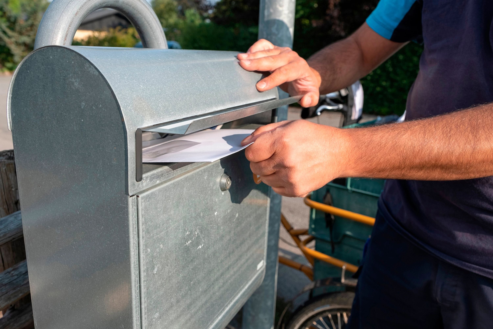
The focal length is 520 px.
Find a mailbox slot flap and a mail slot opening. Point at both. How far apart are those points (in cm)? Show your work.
Mailbox slot flap: pixel (218, 116), depth ≈ 71.9 cm
Mail slot opening: pixel (185, 143), depth ≈ 81.7 cm
Difference across the image ≈ 6.6 cm
Depth difference = 81.7 - 71.9 = 9.8 cm
Straight-line distance = √(difference across the image² + depth difference²) = √(6.6² + 9.8²) = 11.8 cm
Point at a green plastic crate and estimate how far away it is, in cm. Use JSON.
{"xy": [343, 227], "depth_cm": 159.5}
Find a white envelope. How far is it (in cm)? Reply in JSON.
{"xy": [197, 147], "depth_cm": 77.8}
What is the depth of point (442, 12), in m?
1.000
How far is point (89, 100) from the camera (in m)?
0.662
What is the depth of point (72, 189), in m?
0.701
